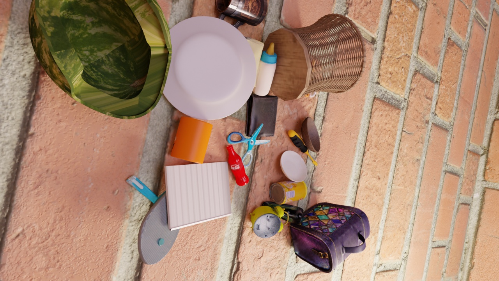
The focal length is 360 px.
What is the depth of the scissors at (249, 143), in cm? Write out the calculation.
Edge pixels: (230, 144), (262, 123)
Actual size across the view ≈ 10.6 cm
Size in the image = sqrt((262 - 230)^2 + (144 - 123)^2) = 38 px
Distance = focal length * actual size / size in the image = 360 * 10.6 / 38 = 100.4 cm
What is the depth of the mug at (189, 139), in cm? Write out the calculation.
Edge pixels: (197, 119), (186, 160)
Actual size across the view ≈ 10.3 cm
Size in the image = sqrt((197 - 186)^2 + (160 - 119)^2) = 42 px
Distance = focal length * actual size / size in the image = 360 * 10.3 / 42 = 88.3 cm
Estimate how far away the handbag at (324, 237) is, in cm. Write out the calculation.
Edge pixels: (290, 232), (369, 232)
Actual size across the view ≈ 25.1 cm
Size in the image = 369 - 290 = 79 px
Distance = focal length * actual size / size in the image = 360 * 25.1 / 79 = 114.4 cm
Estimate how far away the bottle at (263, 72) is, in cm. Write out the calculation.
Edge pixels: (272, 42), (260, 96)
Actual size across the view ≈ 14.7 cm
Size in the image = sqrt((272 - 260)^2 + (96 - 42)^2) = 55 px
Distance = focal length * actual size / size in the image = 360 * 14.7 / 55 = 96.2 cm
